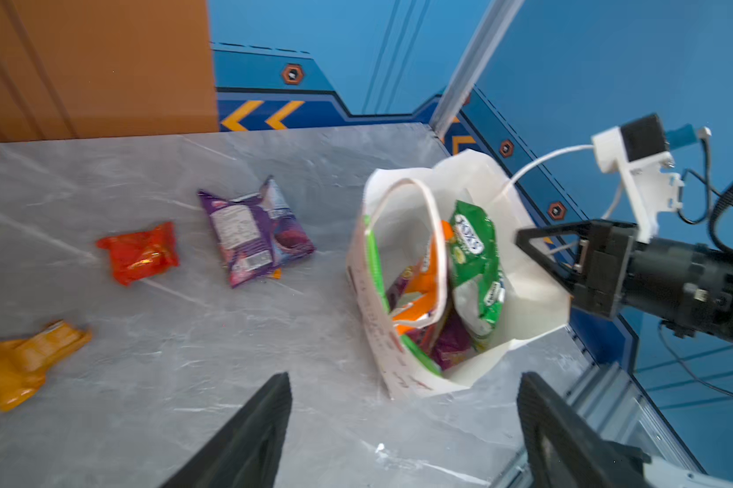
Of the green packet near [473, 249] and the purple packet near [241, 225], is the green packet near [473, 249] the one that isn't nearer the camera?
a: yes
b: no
b

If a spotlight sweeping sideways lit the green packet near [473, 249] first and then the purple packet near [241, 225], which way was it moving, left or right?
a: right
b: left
b

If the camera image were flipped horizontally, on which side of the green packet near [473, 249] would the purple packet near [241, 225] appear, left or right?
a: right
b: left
a

